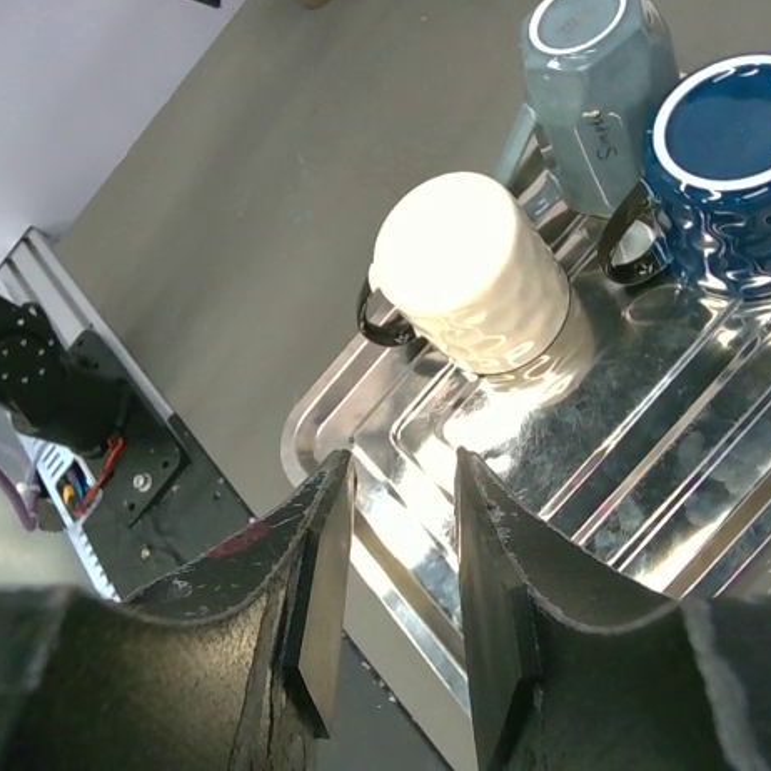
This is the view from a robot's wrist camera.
[request] Reading the scene left to right like a line of text, which comes first, the grey-blue mug at (596, 62) or the cream mug at (471, 271)?
[reply] the cream mug
[request] Sweeping the cream mug at (471, 271) farther from the grey-blue mug at (596, 62): fingers go on which side of the cream mug at (471, 271), left or right, in the camera view?
[reply] right
